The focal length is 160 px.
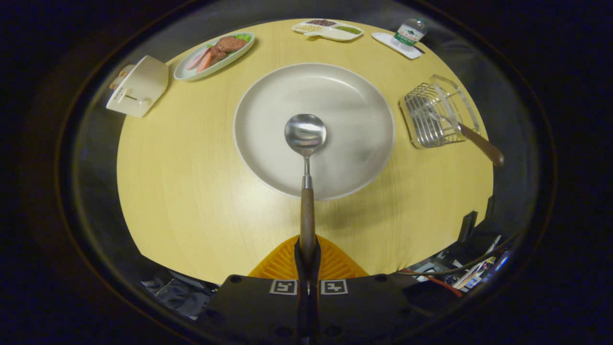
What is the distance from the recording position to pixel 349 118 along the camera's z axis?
0.192 meters

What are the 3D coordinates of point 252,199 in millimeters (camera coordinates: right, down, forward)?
(-75, 30, 192)

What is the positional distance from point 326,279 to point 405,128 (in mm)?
250

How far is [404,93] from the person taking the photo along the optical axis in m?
0.210

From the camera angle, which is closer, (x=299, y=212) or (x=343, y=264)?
(x=343, y=264)

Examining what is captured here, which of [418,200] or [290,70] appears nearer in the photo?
[290,70]

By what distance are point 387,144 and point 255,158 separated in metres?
0.163

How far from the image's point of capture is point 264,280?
6.3cm

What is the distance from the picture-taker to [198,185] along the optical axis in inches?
7.38

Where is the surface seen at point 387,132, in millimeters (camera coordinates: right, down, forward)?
(100, -68, 178)

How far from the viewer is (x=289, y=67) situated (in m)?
0.165

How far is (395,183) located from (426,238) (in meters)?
0.144

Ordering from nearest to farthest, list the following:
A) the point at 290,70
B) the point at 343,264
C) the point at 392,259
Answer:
the point at 343,264 < the point at 290,70 < the point at 392,259

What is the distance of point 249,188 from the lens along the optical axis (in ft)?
0.629

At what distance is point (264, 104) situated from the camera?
0.183 metres

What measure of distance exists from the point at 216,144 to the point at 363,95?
0.736 ft

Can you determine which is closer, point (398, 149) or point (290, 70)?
point (290, 70)

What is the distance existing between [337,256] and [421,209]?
189 millimetres

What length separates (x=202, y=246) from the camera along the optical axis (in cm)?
18.6

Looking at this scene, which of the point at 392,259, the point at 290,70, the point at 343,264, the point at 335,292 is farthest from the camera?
the point at 392,259

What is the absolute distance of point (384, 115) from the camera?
0.178 metres

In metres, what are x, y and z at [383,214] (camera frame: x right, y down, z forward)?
(0.102, 0.058, 0.199)
